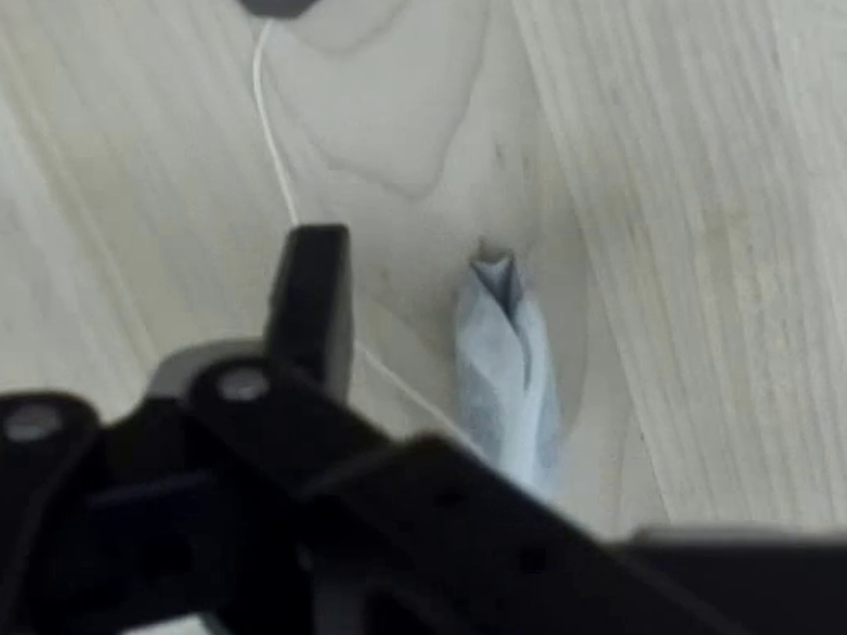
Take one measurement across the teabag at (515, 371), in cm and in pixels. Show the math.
Actual size ≈ 1.9 cm
Edge pixels: (453, 378), (555, 368)
Size in the image = √((555 - 453)² + (378 - 368)²) = 102 px
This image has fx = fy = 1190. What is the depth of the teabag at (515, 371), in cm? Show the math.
Depth = focal length · actual size / size in the image = 1190 · 1.9 / 102 = 22.2 cm
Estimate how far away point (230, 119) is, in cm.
20.2
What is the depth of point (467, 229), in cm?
21.4
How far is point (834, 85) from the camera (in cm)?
21.2
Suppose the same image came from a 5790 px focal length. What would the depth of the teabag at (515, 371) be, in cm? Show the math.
Depth = focal length · actual size / size in the image = 5790 · 1.9 / 102 = 107.9 cm
